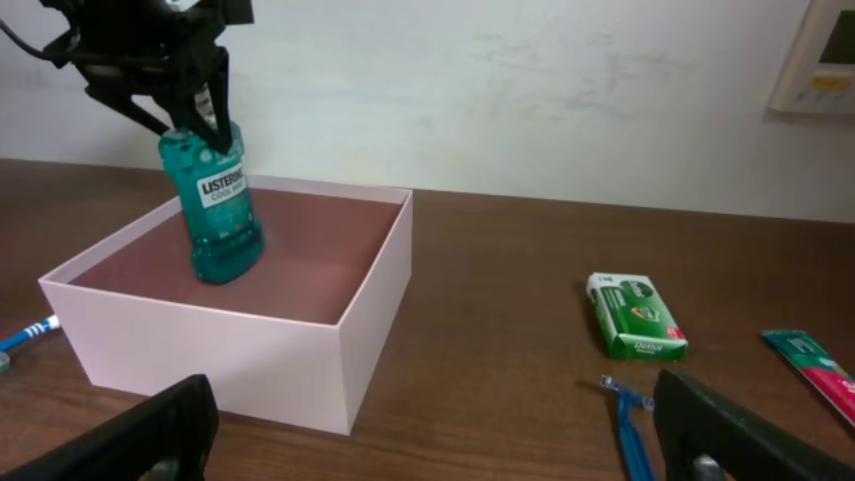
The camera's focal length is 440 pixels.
If the camera swivels sideways, in which direction, left or right, does the bottle @ column 213, row 201 get centred before it is lost?
=> Left
Pushing the container @ column 267, row 340 leftward: does that bring it nearer the image centre?
=> No
